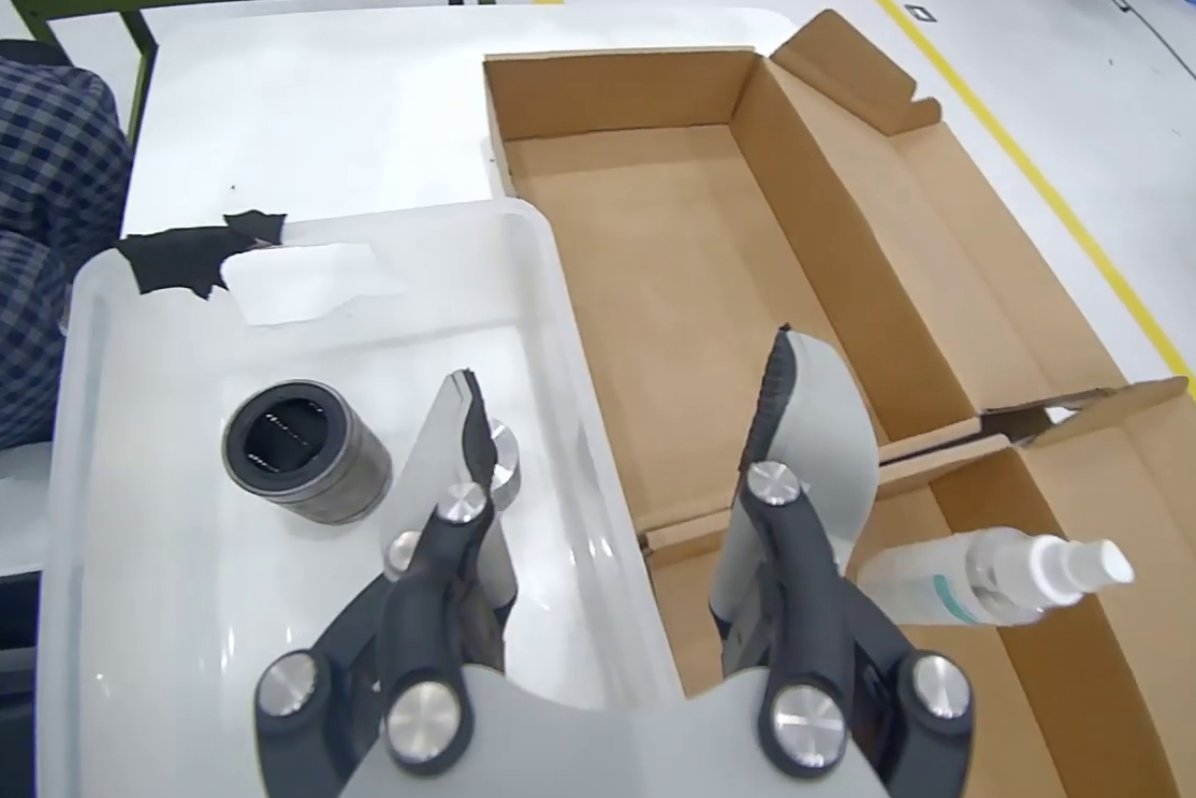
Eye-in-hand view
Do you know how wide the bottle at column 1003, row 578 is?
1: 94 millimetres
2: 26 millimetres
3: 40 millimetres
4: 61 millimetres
3: 40 millimetres

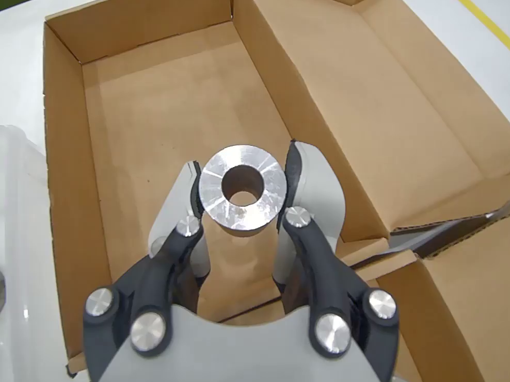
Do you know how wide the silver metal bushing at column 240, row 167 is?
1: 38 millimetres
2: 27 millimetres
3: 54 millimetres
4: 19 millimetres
1: 38 millimetres

